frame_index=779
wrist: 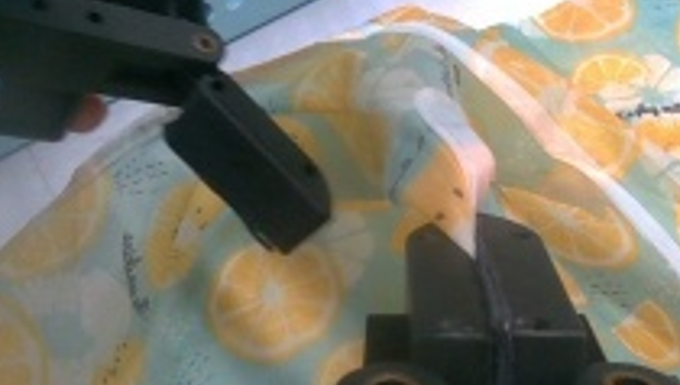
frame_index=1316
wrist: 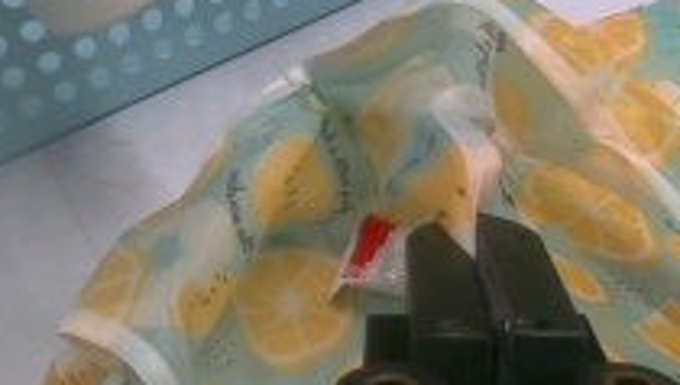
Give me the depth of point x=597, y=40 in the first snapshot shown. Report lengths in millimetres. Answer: 299 mm
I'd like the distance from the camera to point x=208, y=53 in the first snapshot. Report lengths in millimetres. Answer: 157 mm
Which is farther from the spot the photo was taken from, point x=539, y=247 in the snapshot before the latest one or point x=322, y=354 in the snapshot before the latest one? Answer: point x=322, y=354 in the snapshot before the latest one
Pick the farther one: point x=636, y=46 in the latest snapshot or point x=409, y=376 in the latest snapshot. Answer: point x=636, y=46 in the latest snapshot
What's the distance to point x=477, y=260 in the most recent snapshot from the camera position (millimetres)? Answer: 103 mm
